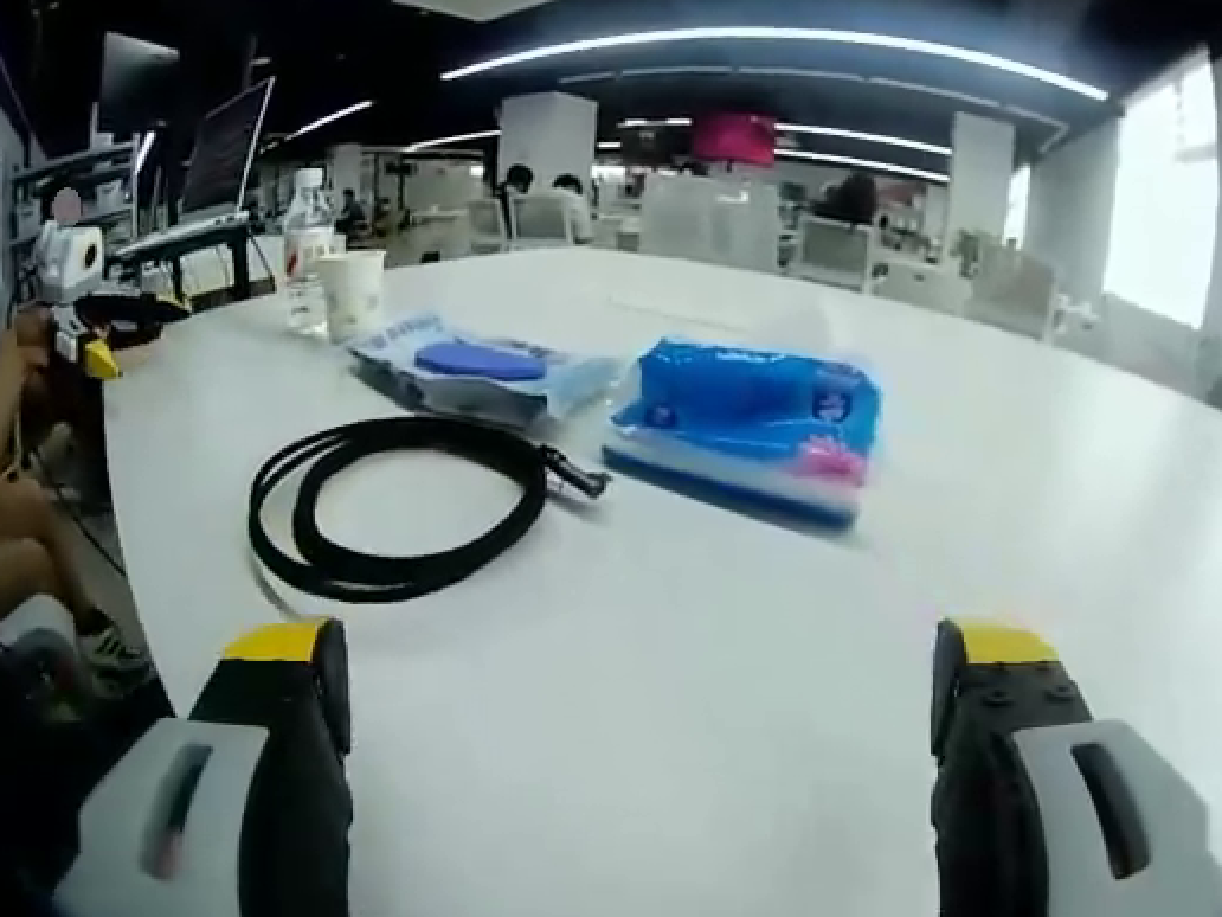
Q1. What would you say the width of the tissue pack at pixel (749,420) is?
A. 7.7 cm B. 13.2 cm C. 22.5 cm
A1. A

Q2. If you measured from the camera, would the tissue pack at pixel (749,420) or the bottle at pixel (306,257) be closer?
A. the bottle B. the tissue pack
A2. B

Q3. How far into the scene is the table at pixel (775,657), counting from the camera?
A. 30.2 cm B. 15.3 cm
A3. B

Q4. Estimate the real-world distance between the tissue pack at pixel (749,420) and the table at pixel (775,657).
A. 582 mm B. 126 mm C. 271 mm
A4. B

